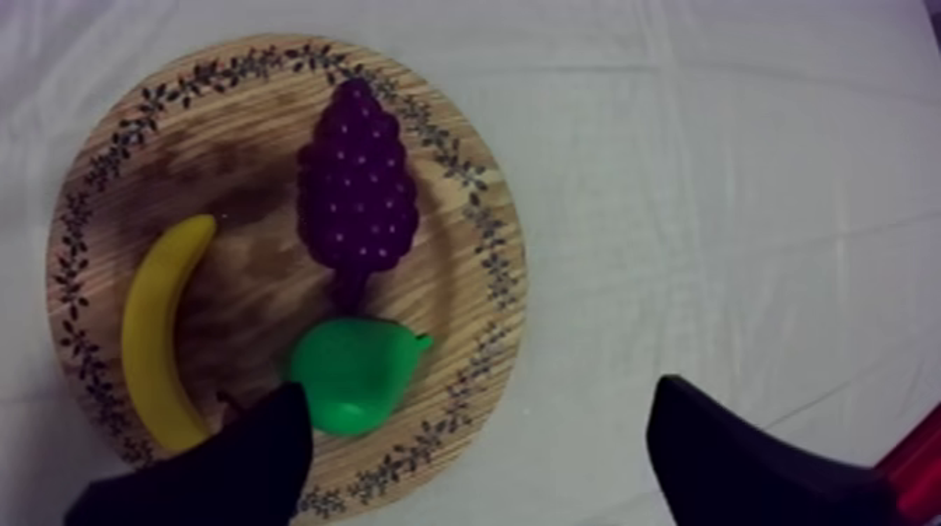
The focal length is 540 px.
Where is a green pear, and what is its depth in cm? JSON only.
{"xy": [353, 372], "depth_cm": 30.7}
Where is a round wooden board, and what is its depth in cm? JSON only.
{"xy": [111, 182], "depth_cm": 29.2}
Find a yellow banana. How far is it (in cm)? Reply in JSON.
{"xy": [156, 329], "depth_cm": 27.9}
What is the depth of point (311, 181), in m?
0.313
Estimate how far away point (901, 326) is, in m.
0.546
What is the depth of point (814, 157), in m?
0.494
